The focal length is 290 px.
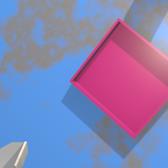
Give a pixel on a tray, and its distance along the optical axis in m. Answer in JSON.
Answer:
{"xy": [128, 77], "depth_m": 0.437}

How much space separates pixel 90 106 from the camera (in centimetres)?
46.2

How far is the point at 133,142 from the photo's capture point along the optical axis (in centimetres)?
44.2

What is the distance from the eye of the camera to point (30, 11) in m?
0.490

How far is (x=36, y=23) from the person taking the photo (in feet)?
1.598

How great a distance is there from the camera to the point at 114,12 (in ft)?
1.450

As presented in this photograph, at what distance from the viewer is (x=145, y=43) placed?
42.6 cm

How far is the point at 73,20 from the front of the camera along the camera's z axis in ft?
1.525

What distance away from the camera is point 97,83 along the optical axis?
0.453m
